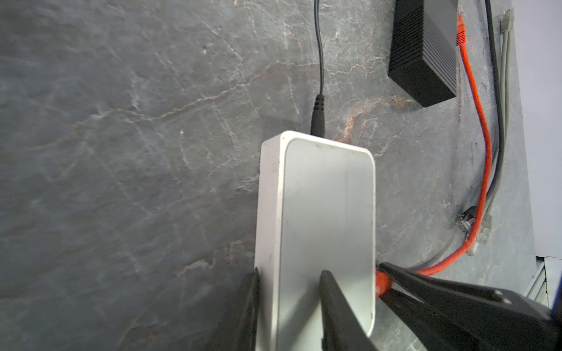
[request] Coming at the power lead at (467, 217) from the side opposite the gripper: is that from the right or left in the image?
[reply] right
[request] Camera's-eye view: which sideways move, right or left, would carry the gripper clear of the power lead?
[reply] left
